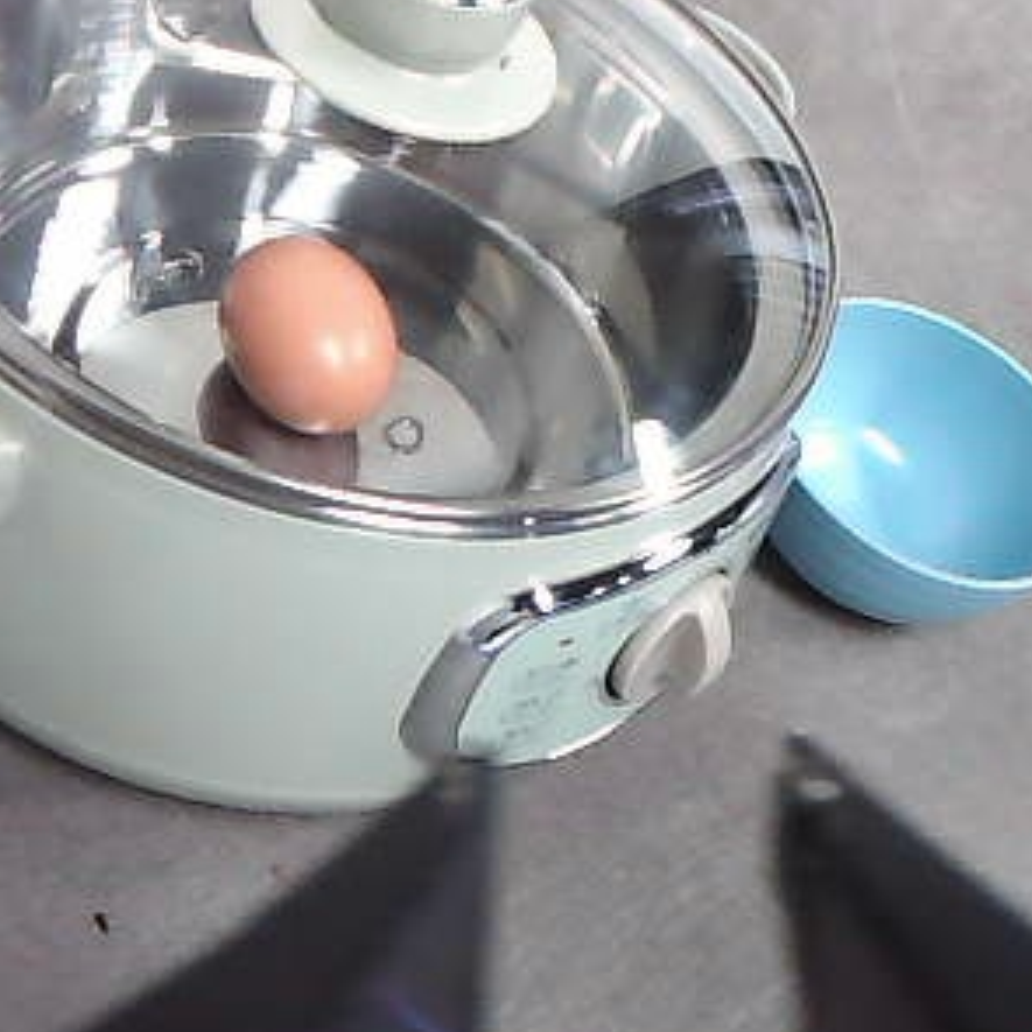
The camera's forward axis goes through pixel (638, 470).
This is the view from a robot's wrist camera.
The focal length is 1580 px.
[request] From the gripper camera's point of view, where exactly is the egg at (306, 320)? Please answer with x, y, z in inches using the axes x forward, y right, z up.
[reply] (15.5, -3.3, 1.5)
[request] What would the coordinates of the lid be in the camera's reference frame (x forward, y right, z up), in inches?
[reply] (16.7, -5.3, 4.4)
